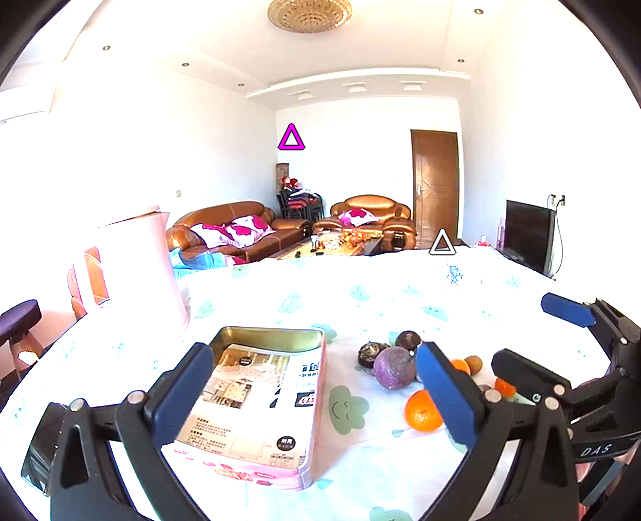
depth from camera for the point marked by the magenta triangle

Approximately 4.32 m.

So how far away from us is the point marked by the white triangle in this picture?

Approximately 4.04 m.

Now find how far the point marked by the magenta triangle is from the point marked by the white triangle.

Approximately 3.54 m.

